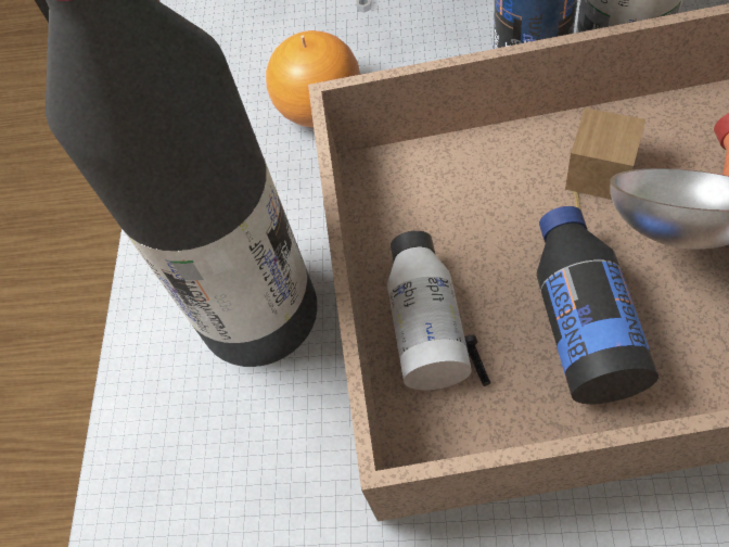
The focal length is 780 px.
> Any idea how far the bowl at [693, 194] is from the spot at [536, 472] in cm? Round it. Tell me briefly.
Around 22 cm.
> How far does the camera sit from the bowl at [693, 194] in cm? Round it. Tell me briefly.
52 cm or so.
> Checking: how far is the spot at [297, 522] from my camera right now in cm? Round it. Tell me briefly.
Maybe 49 cm.
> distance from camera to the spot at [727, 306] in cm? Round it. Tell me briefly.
Estimated at 52 cm.
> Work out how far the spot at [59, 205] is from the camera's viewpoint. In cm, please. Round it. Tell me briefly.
It's roughly 180 cm from the lens.
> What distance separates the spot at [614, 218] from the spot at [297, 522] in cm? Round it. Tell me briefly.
roughly 31 cm
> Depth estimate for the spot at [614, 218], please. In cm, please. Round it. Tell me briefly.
Its depth is about 56 cm.
